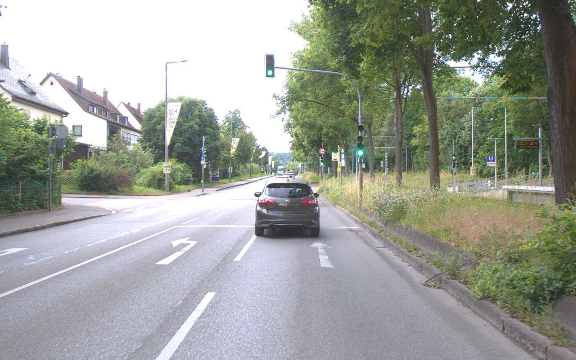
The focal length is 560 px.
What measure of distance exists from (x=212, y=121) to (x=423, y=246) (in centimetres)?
5675

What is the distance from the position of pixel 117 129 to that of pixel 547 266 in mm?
68870

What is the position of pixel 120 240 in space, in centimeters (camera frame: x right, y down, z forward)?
(-434, 149, 1479)

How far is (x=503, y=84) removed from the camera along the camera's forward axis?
13.6 meters

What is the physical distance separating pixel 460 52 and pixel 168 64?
3966 cm

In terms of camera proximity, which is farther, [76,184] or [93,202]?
[76,184]

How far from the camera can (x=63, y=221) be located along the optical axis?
68.8 feet

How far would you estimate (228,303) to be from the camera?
23.1ft

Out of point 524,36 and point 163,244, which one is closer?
point 524,36

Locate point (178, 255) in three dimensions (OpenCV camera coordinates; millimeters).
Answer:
(-2216, 1451, 11521)

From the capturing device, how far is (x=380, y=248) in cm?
1289

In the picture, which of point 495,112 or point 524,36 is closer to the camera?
point 524,36

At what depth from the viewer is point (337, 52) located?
18141 millimetres

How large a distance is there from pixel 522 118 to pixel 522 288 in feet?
135

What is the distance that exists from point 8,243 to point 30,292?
816 cm

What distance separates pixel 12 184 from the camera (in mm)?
23066

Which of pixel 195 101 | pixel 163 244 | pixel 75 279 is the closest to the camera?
pixel 75 279

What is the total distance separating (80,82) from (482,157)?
159ft

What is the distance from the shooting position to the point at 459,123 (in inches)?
2715

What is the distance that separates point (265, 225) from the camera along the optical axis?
14482mm

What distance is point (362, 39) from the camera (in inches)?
428

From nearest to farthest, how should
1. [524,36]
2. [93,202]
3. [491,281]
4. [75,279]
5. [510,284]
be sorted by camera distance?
[510,284], [491,281], [75,279], [524,36], [93,202]

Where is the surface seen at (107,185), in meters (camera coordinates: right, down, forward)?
(-13.62, 0.37, 43.06)
